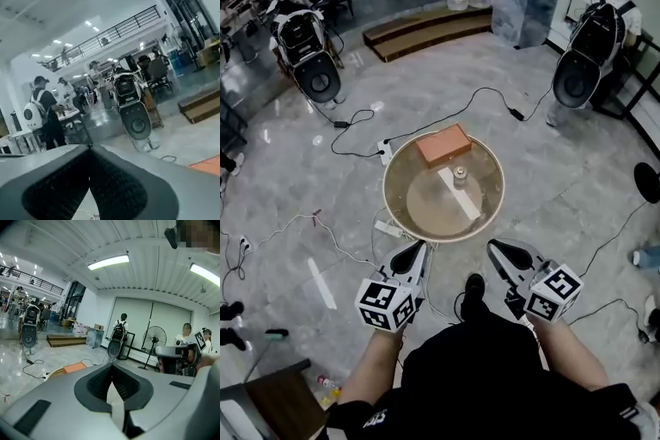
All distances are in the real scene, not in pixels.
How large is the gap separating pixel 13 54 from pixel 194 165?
4220mm

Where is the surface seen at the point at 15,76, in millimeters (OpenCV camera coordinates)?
(-2588, -835, 3605)

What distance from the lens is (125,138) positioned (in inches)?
119.30

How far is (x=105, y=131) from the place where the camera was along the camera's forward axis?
11.130ft

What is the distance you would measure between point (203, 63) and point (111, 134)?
3.419m

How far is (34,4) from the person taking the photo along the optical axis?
2.105 metres

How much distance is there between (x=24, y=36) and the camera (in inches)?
117.72

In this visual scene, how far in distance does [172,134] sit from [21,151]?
10.582ft

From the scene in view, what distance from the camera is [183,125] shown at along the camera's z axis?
2.385 meters

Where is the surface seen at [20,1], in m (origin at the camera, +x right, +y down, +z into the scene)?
(-1.502, -1.778, 1.841)

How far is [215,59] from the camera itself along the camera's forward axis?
3823 millimetres

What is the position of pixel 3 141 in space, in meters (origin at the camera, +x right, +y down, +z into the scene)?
(-2.622, 0.930, 3.356)

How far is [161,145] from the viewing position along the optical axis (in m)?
2.146

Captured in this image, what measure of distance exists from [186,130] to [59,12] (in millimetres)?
3312

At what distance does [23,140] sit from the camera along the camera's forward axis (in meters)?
3.712

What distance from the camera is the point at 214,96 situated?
2.402 m

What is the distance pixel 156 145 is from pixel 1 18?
3134 mm
